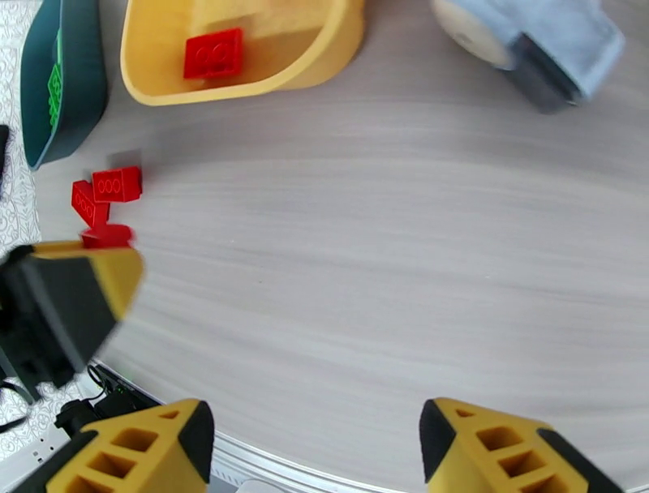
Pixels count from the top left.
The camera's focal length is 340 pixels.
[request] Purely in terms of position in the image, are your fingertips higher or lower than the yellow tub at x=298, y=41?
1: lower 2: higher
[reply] 1
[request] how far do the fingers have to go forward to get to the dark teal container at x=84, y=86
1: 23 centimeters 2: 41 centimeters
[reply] 1
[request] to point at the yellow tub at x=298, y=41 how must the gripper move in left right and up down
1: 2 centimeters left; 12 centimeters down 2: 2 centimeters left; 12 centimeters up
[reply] 2
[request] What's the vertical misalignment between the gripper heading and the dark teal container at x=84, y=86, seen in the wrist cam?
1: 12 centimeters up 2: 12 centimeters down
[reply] 1
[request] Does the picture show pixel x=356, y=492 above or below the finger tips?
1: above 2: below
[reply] 2
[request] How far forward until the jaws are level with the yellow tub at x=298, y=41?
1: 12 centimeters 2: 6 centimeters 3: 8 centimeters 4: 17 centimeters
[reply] 4
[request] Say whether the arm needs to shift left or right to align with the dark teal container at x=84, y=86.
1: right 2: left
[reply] 2
